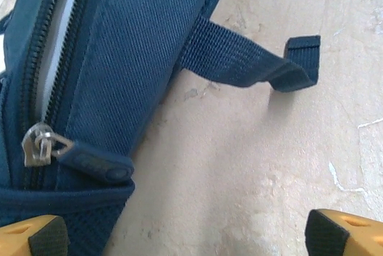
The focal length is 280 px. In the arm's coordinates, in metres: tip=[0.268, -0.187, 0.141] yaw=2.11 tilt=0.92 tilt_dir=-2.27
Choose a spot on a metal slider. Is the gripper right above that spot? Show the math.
Metal slider: at (41, 145)
Where the gripper would land: (253, 232)
Gap right in the picture ≈ -0.056 m
Gap up in the picture ≈ 0.030 m
Picture right, in the arm's axes = (cos(yaw), sin(yaw)) = (cos(2.11), sin(2.11)) = (-0.513, 0.858)
Picture up, in the arm's axes = (-sin(yaw), cos(yaw)) = (-0.858, -0.513)
Move = gap right × picture right + gap up × picture up = -0.056 × (-0.513, 0.858) + 0.030 × (-0.858, -0.513) = (0.003, -0.063) m
New position = tip + move = (0.268, -0.187) + (0.003, -0.063) = (0.271, -0.250) m
Distance to move = √(0.003² + (-0.063)²) = 0.063 m
Lined up (within 0.02 m)? 0.063 ≥ 0.02, so no
